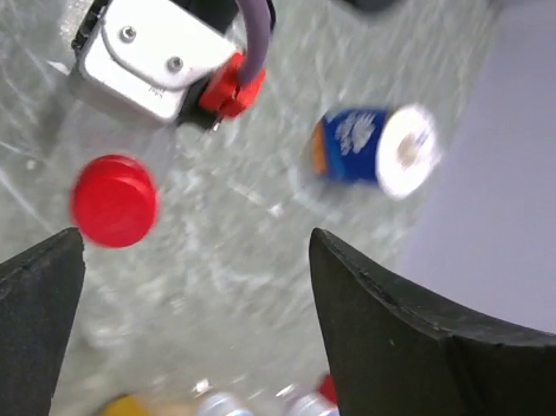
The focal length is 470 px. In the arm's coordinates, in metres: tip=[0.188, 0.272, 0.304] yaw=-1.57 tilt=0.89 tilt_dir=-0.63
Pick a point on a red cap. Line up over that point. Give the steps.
Red cap: at (114, 200)
Spot straight below the gripper: (149, 219)
Offset right in the image ≈ -0.012 m
Offset up in the image ≈ 0.009 m
Image right, in the arm's axes = (cos(yaw), sin(yaw)) = (cos(-1.57), sin(-1.57)) = (0.001, -1.000)
Image up, in the arm's axes = (-sin(yaw), cos(yaw)) = (1.000, 0.001)
Move = offset right * image right + offset up * image up = -0.012 * (0.001, -1.000) + 0.009 * (1.000, 0.001) = (0.009, 0.012) m
Target = tip + move = (0.188, 0.272) + (0.009, 0.012) = (0.197, 0.284) m
Length of the move = sqrt(0.009^2 + 0.012^2) = 0.015 m
Already lined up (within 0.02 m)? 0.015 < 0.02, so yes
